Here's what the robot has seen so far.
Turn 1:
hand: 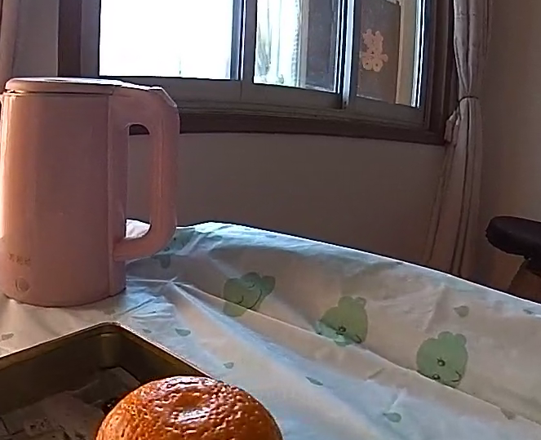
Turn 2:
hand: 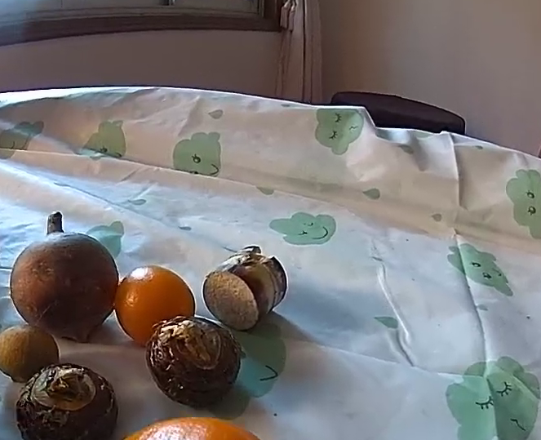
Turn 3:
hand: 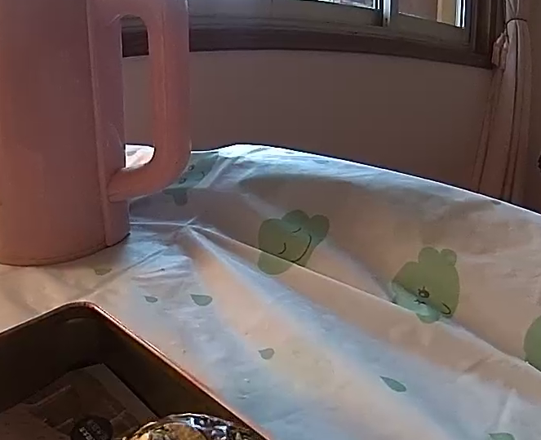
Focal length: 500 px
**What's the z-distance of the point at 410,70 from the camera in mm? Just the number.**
1716

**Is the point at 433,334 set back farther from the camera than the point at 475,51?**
No.

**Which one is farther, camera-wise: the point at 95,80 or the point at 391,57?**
point at 391,57

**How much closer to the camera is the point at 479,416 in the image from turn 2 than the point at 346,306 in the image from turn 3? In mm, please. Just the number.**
103

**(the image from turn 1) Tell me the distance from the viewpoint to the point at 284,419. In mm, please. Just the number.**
314

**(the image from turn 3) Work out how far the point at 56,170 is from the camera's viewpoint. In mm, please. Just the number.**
322

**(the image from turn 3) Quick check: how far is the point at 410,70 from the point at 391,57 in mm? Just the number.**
120

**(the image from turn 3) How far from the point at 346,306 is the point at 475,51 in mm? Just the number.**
2083

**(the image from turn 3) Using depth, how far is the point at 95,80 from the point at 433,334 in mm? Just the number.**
265

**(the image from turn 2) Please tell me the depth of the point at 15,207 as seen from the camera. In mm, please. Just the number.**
346

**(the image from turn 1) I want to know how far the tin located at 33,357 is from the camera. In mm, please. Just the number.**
283

